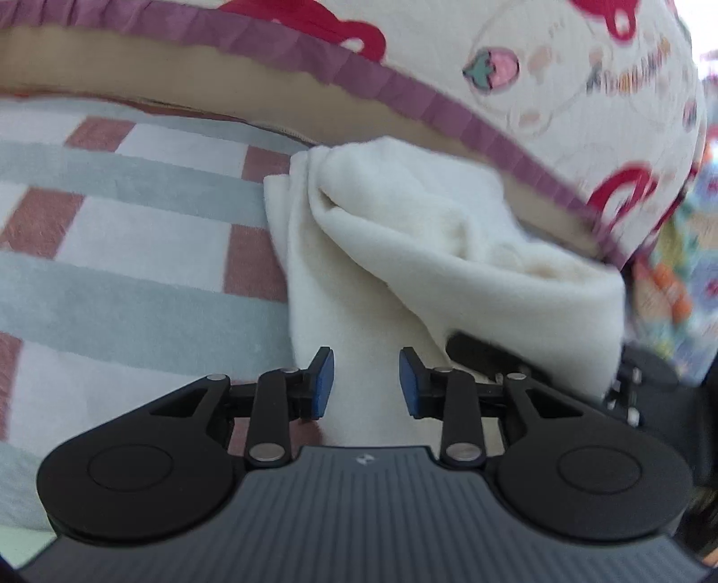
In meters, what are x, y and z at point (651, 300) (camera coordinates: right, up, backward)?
(0.772, -0.041, -0.656)

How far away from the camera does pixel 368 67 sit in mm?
300

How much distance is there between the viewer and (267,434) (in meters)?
0.068

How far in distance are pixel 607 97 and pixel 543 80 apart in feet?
0.502

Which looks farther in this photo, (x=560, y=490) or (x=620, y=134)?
(x=620, y=134)

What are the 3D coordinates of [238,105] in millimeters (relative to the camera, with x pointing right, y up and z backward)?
(-141, 201, -317)

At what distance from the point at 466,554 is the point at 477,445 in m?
0.029

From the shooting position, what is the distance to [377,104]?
338 mm

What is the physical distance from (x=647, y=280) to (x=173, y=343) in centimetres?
101.8

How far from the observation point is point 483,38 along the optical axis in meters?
0.275

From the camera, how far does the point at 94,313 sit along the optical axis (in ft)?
0.604

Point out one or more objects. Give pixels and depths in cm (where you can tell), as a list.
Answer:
- bear-print quilt (561, 76): 32.3 cm
- striped bedsheet (135, 224): 23.8 cm
- white fleece garment (431, 251)

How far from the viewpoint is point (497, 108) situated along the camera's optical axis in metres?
0.359

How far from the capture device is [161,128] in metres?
0.309

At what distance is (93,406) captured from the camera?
6.05 inches

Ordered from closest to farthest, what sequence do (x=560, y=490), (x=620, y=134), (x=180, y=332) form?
(x=560, y=490)
(x=180, y=332)
(x=620, y=134)

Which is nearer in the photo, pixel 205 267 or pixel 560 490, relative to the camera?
pixel 560 490

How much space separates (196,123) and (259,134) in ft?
0.265
